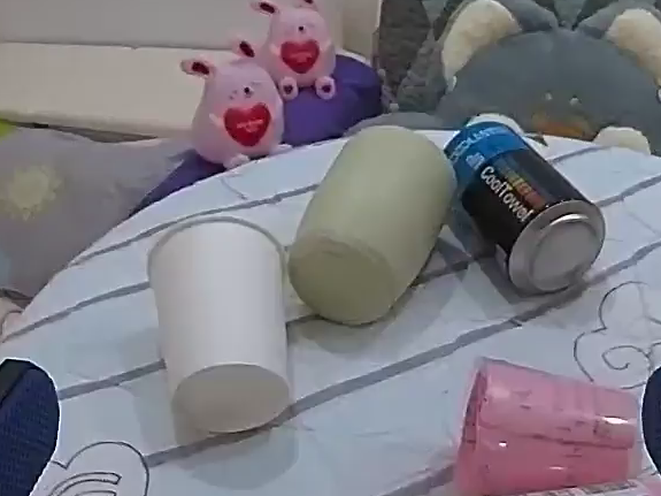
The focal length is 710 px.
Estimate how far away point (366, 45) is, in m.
1.200
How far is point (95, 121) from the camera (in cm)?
126.2
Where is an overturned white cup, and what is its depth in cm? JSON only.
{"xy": [224, 326], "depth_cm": 30.2}
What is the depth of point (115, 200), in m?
1.058
